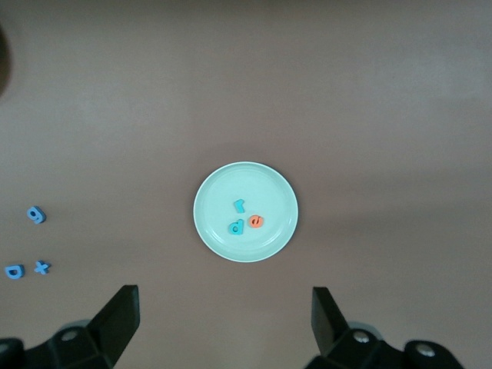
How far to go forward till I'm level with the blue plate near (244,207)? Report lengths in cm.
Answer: That'd be 42.0 centimetres.
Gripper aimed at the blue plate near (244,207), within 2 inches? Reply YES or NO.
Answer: YES
